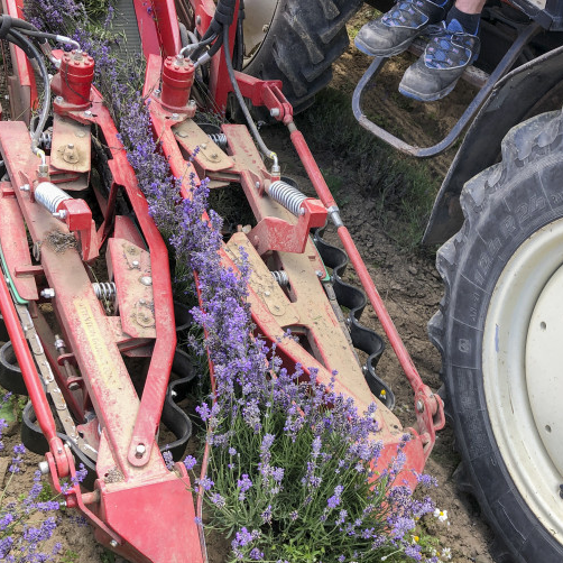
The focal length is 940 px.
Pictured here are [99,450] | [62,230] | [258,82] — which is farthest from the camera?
[258,82]

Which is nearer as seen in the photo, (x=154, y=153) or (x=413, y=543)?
(x=413, y=543)

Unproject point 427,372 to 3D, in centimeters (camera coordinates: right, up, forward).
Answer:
(51, -32, 326)

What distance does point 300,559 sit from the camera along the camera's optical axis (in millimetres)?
2375

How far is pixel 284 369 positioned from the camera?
8.01 feet

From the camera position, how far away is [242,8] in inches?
148

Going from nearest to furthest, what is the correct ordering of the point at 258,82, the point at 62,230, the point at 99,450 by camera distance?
the point at 99,450, the point at 62,230, the point at 258,82

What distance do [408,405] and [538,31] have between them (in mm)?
1284

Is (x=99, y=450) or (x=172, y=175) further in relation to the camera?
(x=172, y=175)

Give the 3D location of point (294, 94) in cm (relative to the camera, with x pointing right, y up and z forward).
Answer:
(5, 76, 382)

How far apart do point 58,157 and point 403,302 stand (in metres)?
1.42

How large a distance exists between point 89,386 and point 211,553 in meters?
0.55

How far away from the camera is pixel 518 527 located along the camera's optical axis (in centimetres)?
250

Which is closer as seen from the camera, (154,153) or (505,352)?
(505,352)

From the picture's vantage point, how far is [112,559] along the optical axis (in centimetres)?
245

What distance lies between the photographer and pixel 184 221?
2.72 m

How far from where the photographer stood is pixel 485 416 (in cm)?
260

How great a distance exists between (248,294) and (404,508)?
72 centimetres

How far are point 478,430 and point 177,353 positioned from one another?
35.1 inches

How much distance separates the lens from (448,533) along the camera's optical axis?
8.98ft

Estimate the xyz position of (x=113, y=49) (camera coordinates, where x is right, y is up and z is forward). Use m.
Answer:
(-0.66, 0.91, 3.71)

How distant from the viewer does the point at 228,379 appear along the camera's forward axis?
7.84 feet

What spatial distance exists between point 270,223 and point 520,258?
77 cm
